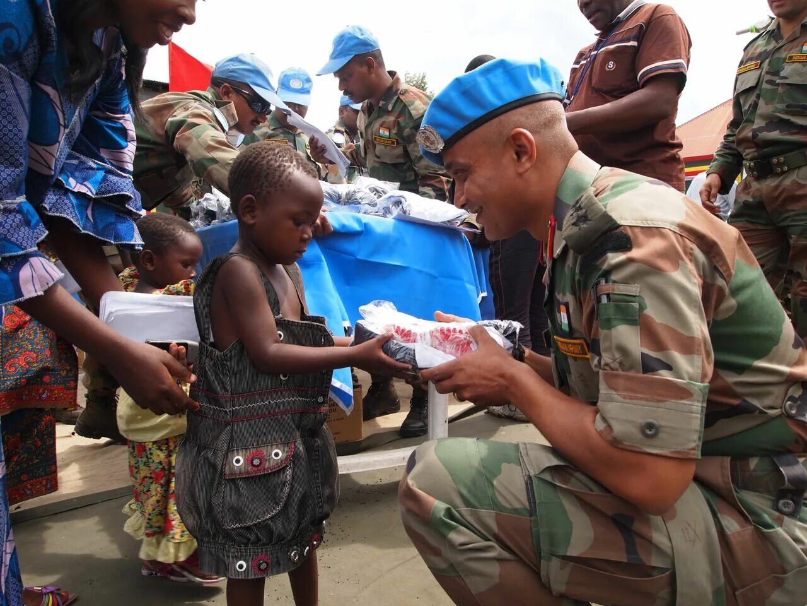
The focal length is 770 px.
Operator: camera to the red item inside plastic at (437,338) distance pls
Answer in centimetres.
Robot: 132.4 centimetres.
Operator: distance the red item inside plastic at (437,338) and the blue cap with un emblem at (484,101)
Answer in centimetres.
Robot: 40.2 centimetres.
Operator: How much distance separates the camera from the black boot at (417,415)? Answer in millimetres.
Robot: 2554 millimetres.
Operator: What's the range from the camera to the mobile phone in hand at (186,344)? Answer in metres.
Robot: 1.398 metres.
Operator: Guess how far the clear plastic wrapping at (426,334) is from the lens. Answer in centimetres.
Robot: 133.5 centimetres.
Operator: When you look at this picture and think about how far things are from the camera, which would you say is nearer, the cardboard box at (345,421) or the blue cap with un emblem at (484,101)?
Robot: The blue cap with un emblem.
